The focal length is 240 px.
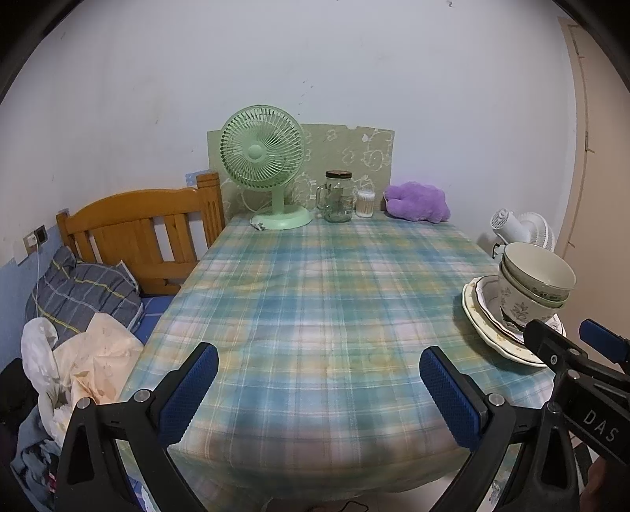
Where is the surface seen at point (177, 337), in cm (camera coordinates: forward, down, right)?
(27.6, 10.7, -18.6)

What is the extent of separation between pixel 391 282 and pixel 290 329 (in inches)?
7.91

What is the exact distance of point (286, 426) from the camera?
0.608 ft

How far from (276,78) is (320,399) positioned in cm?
78.8

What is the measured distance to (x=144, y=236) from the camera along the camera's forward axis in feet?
2.479

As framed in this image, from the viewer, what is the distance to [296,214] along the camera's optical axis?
2.206ft

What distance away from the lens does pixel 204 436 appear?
0.537 ft

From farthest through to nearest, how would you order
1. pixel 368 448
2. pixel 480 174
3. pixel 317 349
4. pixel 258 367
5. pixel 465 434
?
1. pixel 480 174
2. pixel 317 349
3. pixel 258 367
4. pixel 368 448
5. pixel 465 434

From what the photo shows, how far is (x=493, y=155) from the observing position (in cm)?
69.1

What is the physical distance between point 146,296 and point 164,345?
2.707 ft

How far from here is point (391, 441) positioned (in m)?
0.166

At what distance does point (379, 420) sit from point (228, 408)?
5.91 inches

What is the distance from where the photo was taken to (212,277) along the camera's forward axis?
1.352 ft

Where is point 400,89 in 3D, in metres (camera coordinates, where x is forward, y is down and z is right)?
(0.605, -0.536, 0.267)

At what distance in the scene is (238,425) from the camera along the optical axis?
0.594 ft

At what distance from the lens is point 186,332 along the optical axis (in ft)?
0.935

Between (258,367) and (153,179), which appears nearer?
(258,367)

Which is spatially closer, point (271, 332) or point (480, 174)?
point (271, 332)

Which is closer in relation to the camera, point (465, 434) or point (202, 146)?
point (465, 434)

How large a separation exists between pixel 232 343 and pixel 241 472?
16.2cm

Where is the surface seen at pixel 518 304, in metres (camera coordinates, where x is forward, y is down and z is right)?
(0.236, 0.060, 0.275)

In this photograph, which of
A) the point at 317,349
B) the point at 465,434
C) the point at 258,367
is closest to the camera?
the point at 465,434

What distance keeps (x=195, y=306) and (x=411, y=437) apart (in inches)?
13.23
